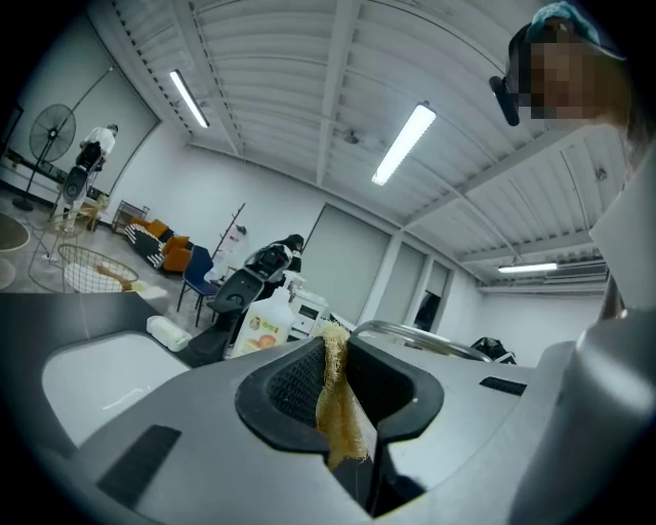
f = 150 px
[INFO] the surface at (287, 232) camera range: 9.5 ft
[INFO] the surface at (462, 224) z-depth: 7.5 ft
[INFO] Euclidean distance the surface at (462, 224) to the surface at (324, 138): 8.8 ft
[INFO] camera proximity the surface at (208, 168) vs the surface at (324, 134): the surface at (324, 134)
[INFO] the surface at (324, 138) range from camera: 5.8 ft
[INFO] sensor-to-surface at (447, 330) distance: 10.0 ft
